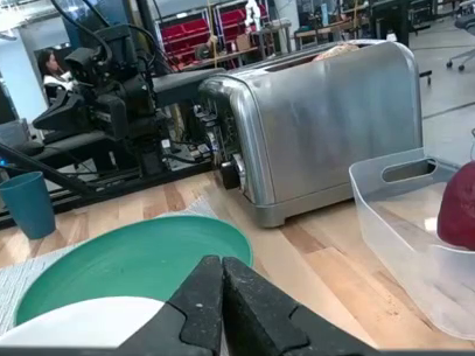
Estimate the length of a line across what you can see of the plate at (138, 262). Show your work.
Physical size ≈ 27.2 cm
Edge pixels: (28, 288), (247, 240)
Size in the image = √((247 − 28)² + (288 − 240)²) = 224 px
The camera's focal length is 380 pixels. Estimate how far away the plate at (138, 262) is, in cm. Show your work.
Distance from the camera = focal length × physical size ÷ size in the image = 380 × 27.2 ÷ 224 = 46.1 cm
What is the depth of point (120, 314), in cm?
27.0
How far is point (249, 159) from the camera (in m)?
0.468
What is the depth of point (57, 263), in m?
0.510
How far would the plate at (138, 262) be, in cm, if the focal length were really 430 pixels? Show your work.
Distance from the camera = focal length × physical size ÷ size in the image = 430 × 27.2 ÷ 224 = 52.2 cm
